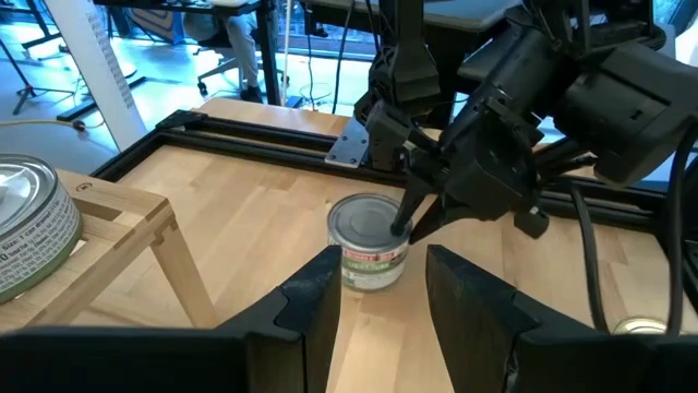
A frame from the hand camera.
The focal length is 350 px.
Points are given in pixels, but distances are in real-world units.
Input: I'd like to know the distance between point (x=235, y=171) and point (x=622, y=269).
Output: 49.9 centimetres
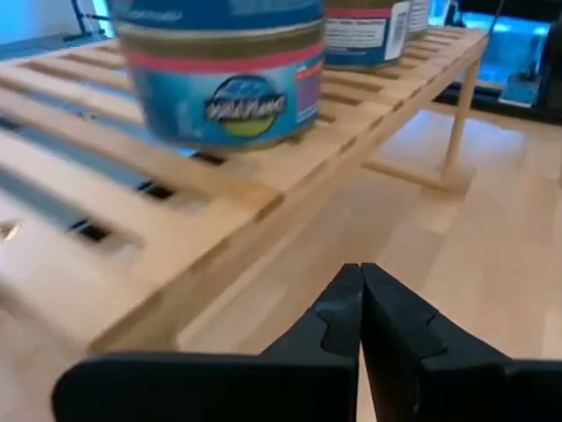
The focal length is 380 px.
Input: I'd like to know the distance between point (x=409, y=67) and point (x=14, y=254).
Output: 23.7 centimetres
